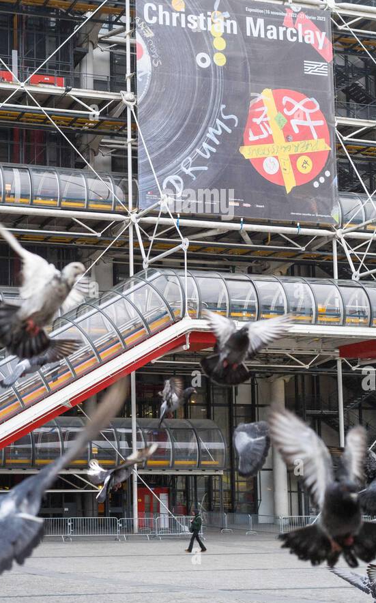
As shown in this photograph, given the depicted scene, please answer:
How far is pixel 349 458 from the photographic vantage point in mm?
4231

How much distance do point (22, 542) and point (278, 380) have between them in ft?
112

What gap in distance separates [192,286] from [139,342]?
2.02m

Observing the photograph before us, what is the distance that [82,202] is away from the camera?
107 feet

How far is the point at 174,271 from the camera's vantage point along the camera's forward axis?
95.5 feet

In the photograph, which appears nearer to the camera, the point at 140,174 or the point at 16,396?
the point at 16,396

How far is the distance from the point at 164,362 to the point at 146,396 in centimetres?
339

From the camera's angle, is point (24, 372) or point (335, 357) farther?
point (335, 357)

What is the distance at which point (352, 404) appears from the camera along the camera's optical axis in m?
37.8

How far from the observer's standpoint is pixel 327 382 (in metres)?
39.9

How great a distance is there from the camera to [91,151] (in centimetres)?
3624

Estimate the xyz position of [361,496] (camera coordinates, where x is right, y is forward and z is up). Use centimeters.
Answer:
(78, 559, -88)

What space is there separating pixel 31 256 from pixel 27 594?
12.1 metres

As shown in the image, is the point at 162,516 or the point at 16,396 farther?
the point at 162,516

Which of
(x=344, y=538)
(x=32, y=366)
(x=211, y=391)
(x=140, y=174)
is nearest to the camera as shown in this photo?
(x=344, y=538)

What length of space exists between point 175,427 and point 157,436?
98cm

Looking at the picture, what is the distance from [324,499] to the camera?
12.9 feet

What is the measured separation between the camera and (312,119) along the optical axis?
111 ft

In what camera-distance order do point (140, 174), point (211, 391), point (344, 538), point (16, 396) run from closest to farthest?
point (344, 538) → point (16, 396) → point (140, 174) → point (211, 391)

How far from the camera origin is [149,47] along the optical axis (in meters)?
32.1

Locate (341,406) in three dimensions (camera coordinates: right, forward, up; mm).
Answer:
(4212, 33991, -2887)

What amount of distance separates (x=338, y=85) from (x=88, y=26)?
867 cm

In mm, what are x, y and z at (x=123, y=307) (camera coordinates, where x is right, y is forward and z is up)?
(-1464, 28202, -131)
